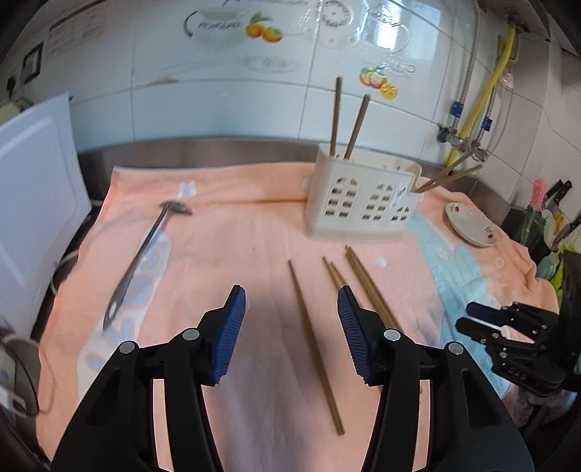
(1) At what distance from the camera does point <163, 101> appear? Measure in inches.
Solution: 12.0 in
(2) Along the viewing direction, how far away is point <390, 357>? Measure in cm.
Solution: 6.6 cm
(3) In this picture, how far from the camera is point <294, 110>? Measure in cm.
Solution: 37.6 cm
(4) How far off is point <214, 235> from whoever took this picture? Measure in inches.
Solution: 13.2 in
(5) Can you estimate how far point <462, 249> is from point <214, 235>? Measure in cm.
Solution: 52.8 cm
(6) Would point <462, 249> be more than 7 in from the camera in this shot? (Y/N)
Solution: Y
